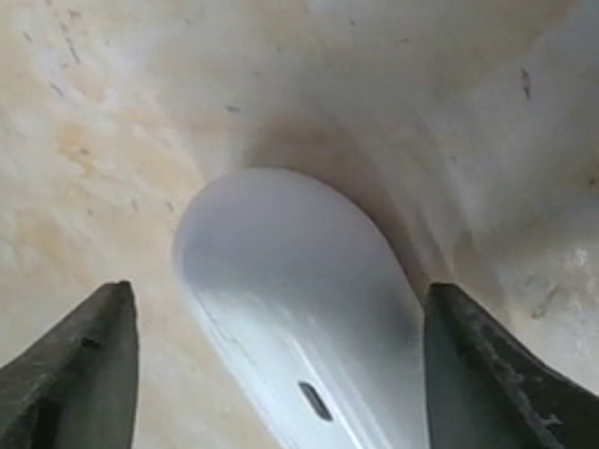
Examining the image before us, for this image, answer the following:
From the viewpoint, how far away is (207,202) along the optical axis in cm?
15.6

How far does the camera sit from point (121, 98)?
17.5 cm

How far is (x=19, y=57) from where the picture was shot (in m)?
0.185

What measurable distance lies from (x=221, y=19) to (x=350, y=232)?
37mm

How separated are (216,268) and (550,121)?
5.6cm

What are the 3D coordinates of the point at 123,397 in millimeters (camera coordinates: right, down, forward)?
(-23, 22, 128)

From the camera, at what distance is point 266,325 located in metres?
0.151

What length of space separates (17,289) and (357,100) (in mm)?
162

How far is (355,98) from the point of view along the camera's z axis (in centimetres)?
14.0

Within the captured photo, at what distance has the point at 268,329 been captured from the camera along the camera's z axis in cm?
15.1

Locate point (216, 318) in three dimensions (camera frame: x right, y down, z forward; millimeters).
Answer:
(-13, 15, 157)

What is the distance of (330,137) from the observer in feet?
0.490

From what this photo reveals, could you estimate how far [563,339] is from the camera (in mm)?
151

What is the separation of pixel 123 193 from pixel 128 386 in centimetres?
7.4

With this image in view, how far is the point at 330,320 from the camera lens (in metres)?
0.148

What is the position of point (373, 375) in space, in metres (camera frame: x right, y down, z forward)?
(0.011, 0.023, 0.153)
